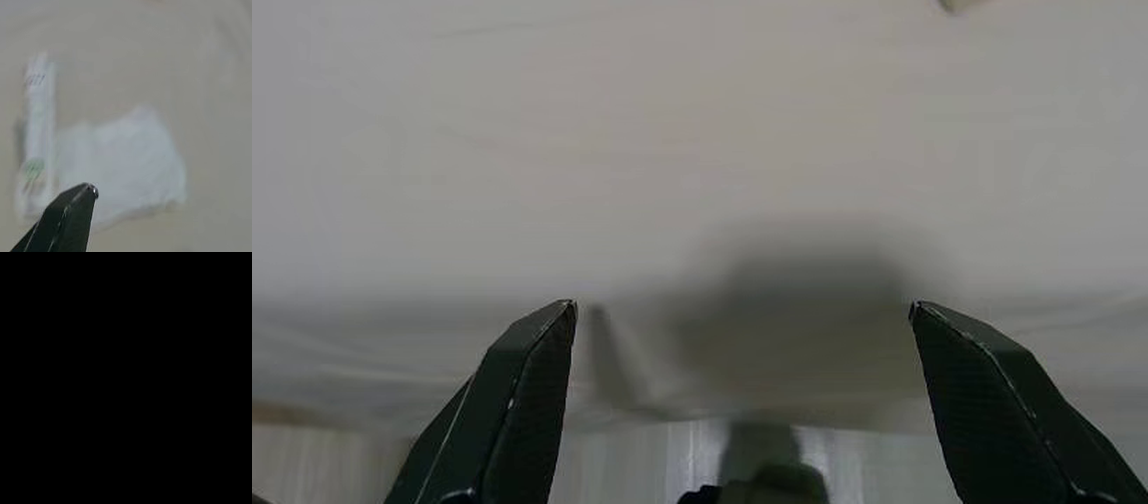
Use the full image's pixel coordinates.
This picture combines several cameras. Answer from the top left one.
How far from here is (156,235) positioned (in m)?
0.206

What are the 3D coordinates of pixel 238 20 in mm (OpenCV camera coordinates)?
(131, -124, 388)

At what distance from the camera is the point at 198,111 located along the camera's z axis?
0.918 ft

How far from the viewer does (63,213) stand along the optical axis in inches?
3.38

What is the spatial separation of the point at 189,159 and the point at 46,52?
0.162 m

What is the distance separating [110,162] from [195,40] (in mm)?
183

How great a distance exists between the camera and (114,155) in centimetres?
24.2

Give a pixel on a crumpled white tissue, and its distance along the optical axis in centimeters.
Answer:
[117, 164], 23.7 centimeters

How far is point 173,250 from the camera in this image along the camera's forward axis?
0.200m

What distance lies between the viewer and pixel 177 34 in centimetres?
35.6

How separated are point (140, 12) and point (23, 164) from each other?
0.746ft

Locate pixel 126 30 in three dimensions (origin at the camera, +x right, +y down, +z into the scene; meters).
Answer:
(0.001, -0.098, 0.353)

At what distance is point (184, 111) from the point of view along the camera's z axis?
0.279 m

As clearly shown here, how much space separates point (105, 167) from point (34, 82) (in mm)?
95

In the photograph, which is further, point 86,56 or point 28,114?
point 86,56

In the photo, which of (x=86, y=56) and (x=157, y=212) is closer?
(x=157, y=212)

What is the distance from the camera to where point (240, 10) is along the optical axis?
40.6 centimetres

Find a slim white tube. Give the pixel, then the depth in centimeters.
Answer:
(37, 136), 24.3 centimeters
